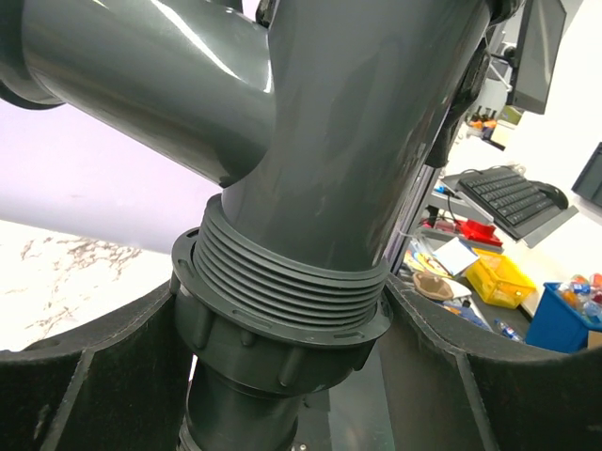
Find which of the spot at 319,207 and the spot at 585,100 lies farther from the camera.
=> Of the spot at 319,207 and the spot at 585,100, the one sitting further away is the spot at 585,100.
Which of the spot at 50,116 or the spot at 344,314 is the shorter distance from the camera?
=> In the comparison between the spot at 50,116 and the spot at 344,314, the closer to the camera is the spot at 344,314.
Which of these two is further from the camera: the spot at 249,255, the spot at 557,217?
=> Of the spot at 249,255 and the spot at 557,217, the one farther from the camera is the spot at 557,217.
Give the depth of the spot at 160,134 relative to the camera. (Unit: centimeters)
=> The range from the camera to the spot at 160,134 is 9.1 cm.
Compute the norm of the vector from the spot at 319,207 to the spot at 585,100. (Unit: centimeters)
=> The spot at 585,100 lies at a distance from the spot at 319,207 of about 314.8 cm.
